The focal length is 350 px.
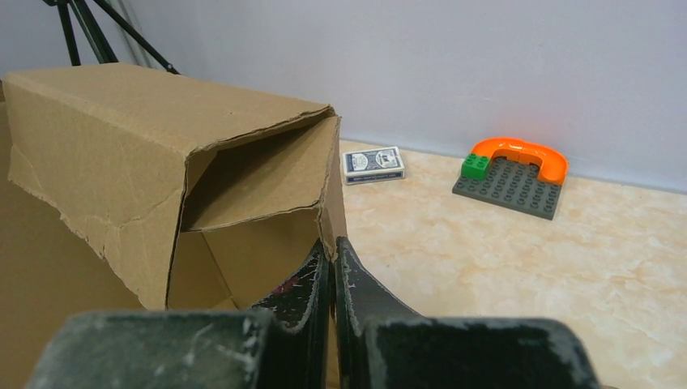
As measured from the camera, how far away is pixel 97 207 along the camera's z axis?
0.144 meters

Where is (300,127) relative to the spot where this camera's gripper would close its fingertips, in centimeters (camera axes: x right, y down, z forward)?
(-1.3, -4.8, -0.9)

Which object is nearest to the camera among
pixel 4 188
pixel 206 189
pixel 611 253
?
pixel 206 189

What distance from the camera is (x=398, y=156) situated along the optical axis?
0.544 metres

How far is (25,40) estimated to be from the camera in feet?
1.985

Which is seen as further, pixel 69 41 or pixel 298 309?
pixel 69 41

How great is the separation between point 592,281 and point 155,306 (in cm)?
40.6

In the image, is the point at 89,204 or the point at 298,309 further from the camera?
the point at 89,204

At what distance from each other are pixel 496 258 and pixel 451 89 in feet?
0.887

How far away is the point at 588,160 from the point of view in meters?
0.505

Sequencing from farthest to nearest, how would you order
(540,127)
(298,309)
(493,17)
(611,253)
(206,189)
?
(540,127) → (493,17) → (611,253) → (206,189) → (298,309)

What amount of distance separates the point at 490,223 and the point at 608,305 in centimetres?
14.6

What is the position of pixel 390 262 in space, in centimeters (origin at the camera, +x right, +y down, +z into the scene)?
(5.4, 7.7, 40.8)

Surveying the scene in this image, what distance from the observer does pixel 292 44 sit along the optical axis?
608mm

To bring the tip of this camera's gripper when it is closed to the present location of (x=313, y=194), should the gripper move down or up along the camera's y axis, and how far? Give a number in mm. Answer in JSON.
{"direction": "up", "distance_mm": 21}

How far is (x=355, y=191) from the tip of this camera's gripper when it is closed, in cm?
37.2

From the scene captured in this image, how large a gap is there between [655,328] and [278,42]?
0.637 metres

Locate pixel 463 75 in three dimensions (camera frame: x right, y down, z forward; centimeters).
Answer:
(17.7, -17.8, 51.3)

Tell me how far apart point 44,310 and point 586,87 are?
0.613 metres

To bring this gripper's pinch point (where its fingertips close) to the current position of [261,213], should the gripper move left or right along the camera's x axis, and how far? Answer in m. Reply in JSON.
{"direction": "left", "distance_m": 0.022}

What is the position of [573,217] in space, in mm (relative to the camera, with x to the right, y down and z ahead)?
(286, 26, 433)

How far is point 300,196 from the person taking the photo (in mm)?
111

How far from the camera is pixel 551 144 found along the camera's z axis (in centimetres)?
51.6

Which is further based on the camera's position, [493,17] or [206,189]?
[493,17]

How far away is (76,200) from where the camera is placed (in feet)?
0.512

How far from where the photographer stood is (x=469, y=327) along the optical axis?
0.108 ft

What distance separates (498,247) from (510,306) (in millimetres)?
81
